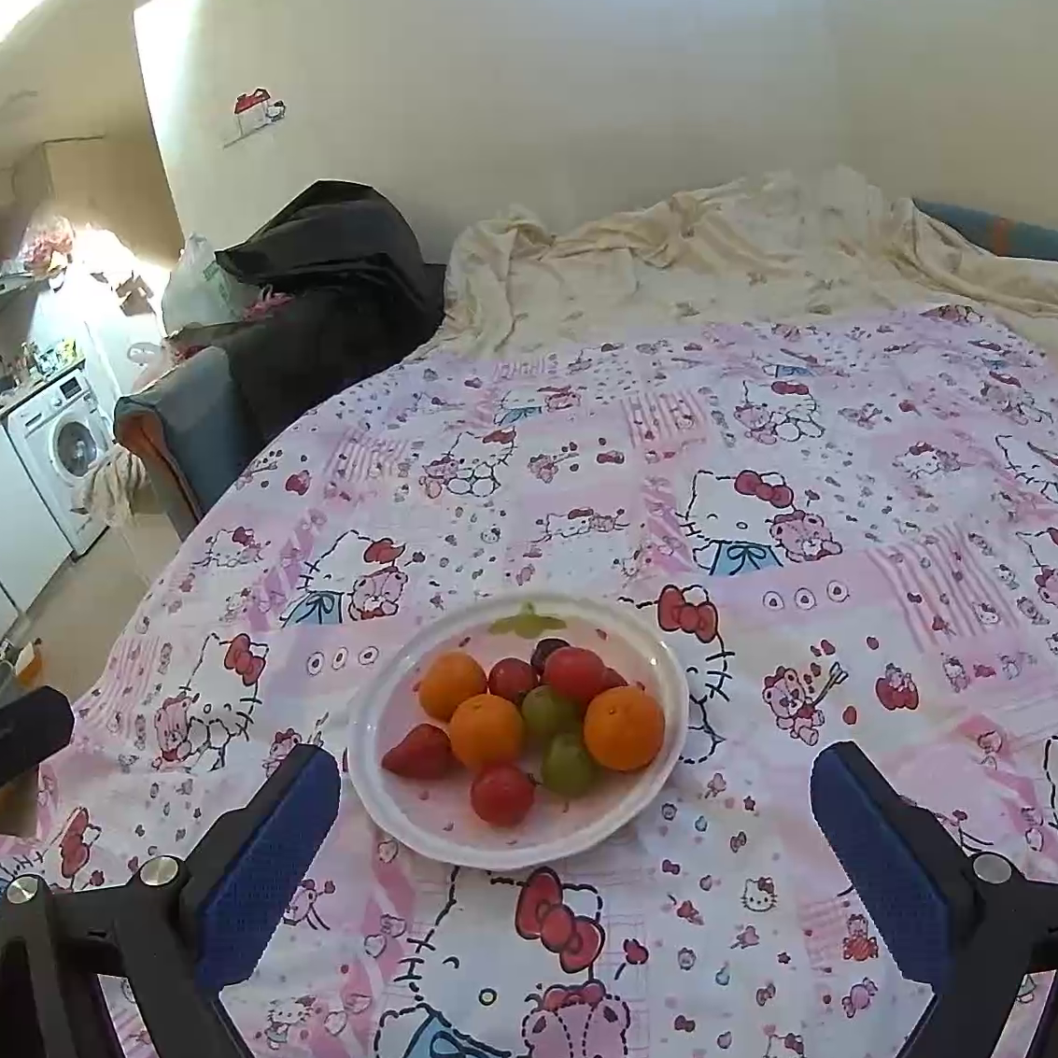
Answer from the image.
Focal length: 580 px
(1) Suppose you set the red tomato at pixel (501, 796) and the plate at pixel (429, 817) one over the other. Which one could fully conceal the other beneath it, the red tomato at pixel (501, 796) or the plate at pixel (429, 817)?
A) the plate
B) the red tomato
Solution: A) the plate
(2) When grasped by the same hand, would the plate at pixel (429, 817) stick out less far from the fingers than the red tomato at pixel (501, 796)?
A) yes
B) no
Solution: B) no
